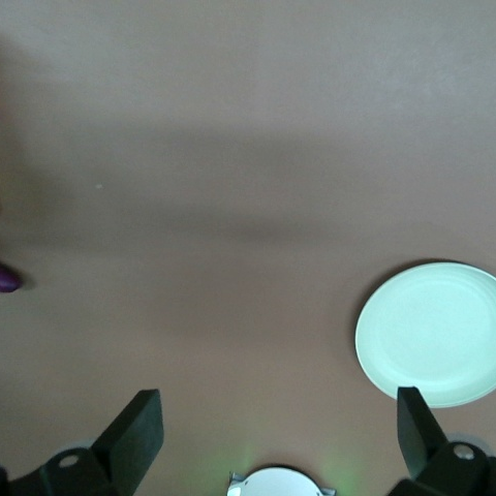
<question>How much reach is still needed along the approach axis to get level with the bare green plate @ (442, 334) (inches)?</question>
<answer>14.5 inches</answer>
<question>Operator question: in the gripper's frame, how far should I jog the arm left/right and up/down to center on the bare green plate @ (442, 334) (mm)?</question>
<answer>right 200 millimetres / down 99 millimetres</answer>
